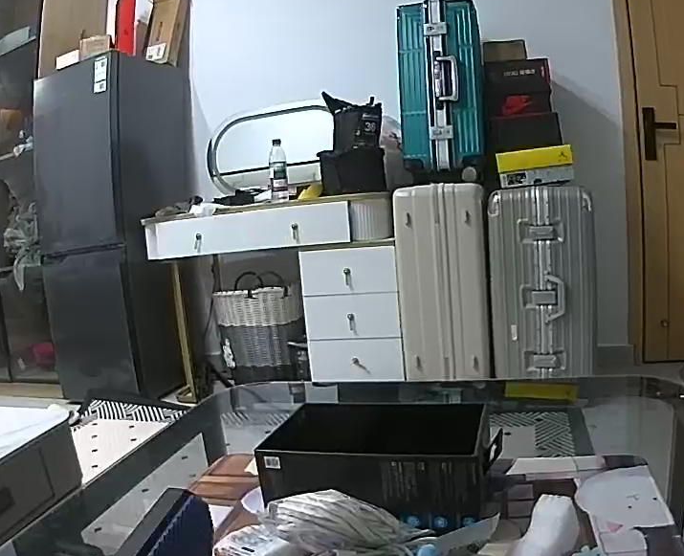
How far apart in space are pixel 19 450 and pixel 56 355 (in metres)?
1.578

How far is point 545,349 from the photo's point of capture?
1773mm

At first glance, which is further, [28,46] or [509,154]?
[28,46]

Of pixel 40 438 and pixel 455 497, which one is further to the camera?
pixel 40 438

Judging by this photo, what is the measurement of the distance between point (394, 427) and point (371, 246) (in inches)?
57.40

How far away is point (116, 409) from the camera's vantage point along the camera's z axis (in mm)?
2212

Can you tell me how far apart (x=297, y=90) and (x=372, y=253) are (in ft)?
3.016

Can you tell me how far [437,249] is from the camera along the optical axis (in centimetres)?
186.2

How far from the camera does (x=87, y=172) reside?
2.172 m

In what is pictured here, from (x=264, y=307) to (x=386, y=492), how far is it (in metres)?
1.745

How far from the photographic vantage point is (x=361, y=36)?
233.0 cm

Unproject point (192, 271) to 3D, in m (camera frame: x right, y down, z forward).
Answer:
(-0.637, -0.036, 2.450)

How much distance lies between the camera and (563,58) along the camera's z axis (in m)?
2.110

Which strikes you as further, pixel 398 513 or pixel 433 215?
pixel 433 215

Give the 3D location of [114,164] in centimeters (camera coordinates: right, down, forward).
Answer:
(-89.4, -44.7, 213.9)

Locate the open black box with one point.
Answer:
(373, 448)

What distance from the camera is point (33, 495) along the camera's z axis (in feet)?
3.063

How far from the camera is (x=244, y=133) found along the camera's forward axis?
242.9 centimetres
